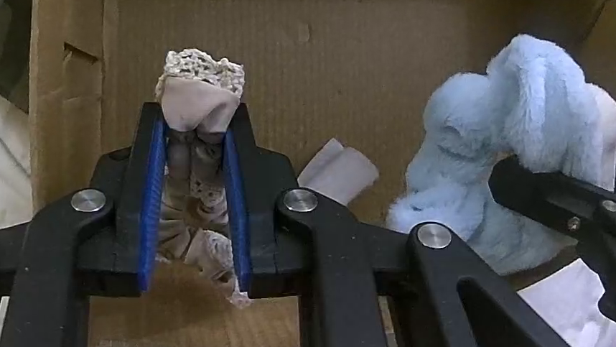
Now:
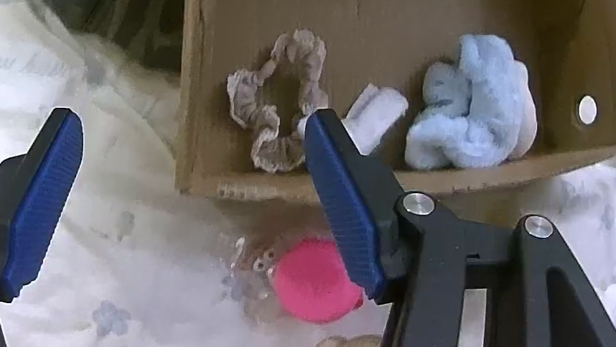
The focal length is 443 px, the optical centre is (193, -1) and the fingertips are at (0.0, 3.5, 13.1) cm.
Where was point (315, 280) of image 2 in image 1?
out of view
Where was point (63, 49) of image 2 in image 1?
out of view
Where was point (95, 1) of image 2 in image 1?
out of view
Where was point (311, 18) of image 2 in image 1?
[248, 49]
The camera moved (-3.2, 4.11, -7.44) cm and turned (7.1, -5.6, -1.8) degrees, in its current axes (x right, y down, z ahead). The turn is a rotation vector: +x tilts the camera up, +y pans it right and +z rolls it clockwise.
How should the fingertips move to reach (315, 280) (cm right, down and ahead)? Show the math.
Match in image 1: out of view, so can't triangulate
Estimated depth ≈ 17.7 cm
Right of the camera ≈ 5.9 cm
Down from the camera ≈ 13.6 cm
Offset = (right, down, depth) - fingertips = (5.9, 13.6, 17.7) - (0.0, 3.5, 13.1) = (5.9, 10.1, 4.6) cm
Between the fingers? no
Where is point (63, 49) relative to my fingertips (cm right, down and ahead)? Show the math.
Match in image 1: out of view, so can't triangulate
Estimated depth ≈ 29.1 cm
Right of the camera ≈ -8.8 cm
Down from the camera ≈ 3.4 cm
Offset = (right, down, depth) - fingertips = (-8.8, 3.4, 29.1) - (0.0, 3.5, 13.1) = (-8.8, -0.1, 16.0) cm
Between the fingers? no
